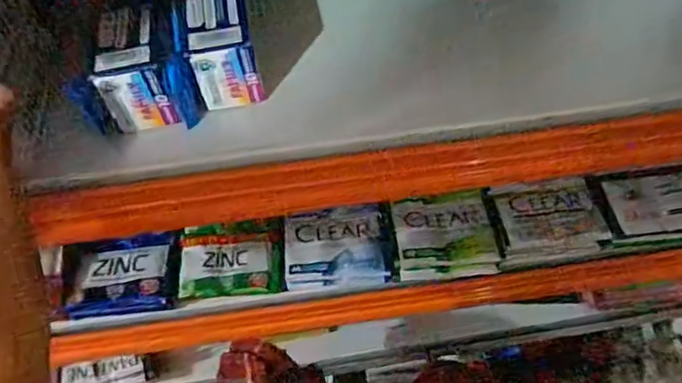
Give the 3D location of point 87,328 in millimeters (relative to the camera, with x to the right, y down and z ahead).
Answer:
(-207, 112, 444)

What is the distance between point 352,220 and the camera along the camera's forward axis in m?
0.499

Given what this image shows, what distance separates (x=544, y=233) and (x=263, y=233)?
251mm

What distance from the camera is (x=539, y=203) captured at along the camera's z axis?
47.9 centimetres

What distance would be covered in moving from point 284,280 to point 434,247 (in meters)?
0.133

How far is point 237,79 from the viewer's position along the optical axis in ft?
1.058

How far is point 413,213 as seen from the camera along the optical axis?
0.497m

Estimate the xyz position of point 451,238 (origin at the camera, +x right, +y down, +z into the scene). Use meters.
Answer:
(0.096, 0.040, 0.470)

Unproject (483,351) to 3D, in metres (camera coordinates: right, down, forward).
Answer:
(0.160, 0.181, 0.613)

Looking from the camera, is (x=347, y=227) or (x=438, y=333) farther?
(x=438, y=333)

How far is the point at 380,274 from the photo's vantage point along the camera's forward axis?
0.471 m

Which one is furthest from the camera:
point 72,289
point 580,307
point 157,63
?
point 580,307

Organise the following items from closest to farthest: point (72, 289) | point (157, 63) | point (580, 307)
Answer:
point (157, 63) < point (72, 289) < point (580, 307)

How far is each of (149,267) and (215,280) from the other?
0.206 ft

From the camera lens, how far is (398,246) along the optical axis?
1.541 ft

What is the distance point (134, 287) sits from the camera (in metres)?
0.473

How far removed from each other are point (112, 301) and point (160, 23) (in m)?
0.257

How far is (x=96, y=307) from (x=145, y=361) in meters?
0.139

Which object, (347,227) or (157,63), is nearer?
(157,63)

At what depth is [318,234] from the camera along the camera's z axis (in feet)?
1.614

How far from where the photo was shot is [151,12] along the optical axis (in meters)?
0.325

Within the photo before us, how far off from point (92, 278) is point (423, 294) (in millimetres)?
306

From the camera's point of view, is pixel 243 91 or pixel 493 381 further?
pixel 493 381
